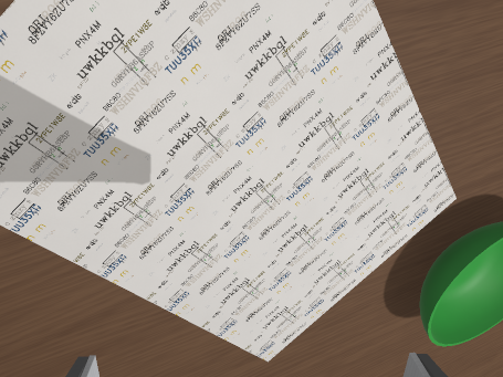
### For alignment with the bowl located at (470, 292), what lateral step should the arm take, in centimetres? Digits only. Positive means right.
24.2

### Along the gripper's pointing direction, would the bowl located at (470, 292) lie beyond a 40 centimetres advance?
No.

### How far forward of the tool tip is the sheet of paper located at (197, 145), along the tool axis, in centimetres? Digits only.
9.3

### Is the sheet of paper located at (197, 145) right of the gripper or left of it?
left

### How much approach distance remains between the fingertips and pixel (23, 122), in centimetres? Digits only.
6.4

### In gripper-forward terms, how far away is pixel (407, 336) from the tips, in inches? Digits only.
8.1

